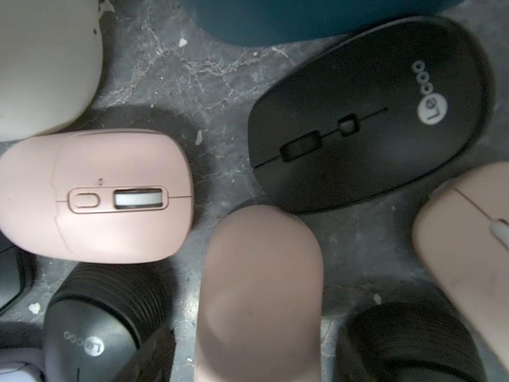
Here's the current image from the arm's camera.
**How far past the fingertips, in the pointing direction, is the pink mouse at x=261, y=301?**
0.5 cm.

